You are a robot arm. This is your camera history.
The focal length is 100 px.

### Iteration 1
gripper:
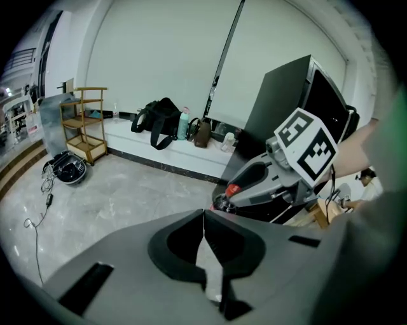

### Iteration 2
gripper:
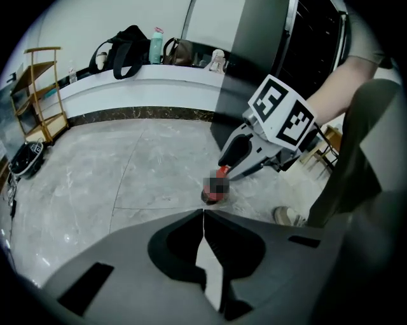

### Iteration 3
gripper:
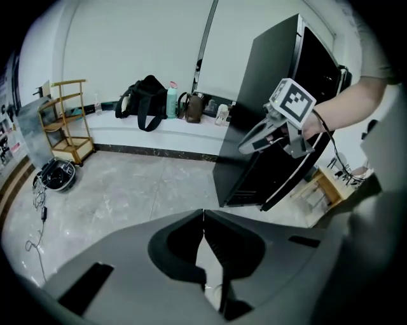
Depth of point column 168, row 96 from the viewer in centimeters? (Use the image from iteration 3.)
63.1 cm

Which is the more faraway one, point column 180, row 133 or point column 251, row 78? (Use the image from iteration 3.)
Point column 180, row 133

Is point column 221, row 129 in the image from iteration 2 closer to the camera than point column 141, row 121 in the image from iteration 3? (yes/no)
Yes

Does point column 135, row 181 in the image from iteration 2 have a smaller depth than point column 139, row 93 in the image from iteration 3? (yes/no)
Yes

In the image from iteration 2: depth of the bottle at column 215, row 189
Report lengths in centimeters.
23.4 cm

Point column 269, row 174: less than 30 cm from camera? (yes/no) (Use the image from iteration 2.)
No

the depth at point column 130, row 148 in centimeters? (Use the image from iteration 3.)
85.1 cm

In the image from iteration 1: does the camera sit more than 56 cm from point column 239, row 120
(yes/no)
Yes

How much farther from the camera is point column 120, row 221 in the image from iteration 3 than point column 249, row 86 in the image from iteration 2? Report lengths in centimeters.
14.9 cm

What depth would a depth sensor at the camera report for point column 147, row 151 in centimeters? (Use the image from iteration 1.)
91.6 cm

